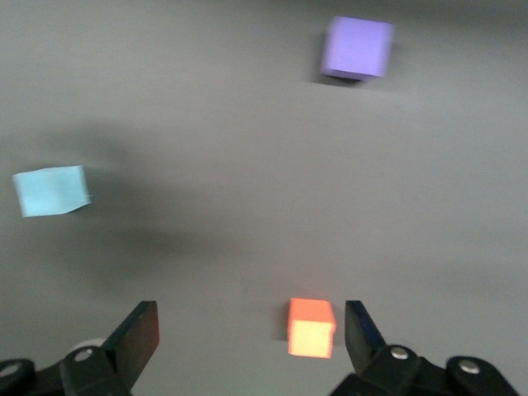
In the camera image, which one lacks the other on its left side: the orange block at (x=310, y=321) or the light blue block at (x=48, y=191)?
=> the light blue block
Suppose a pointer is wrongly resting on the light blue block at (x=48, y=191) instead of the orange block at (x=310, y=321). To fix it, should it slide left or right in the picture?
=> right
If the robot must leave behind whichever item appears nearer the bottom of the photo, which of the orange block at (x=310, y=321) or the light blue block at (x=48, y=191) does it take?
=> the light blue block
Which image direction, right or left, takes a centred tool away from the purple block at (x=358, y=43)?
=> left
